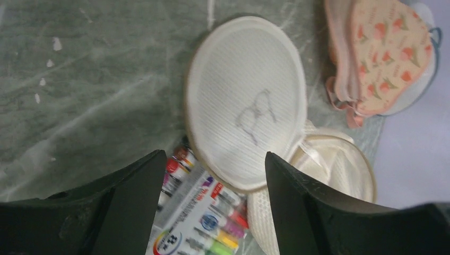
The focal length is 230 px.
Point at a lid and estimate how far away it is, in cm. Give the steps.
Position in the image: (245, 95)
Endpoints: (245, 16), (245, 192)
Size in pixels = 192 − 16 = 176 px
Actual size ≈ 15.1 cm
Depth = focal length × actual size / size in pixels = 230 × 15.1 / 176 = 19.7 cm
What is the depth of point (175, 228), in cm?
18.7
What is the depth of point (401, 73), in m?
0.431
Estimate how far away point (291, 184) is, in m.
0.091
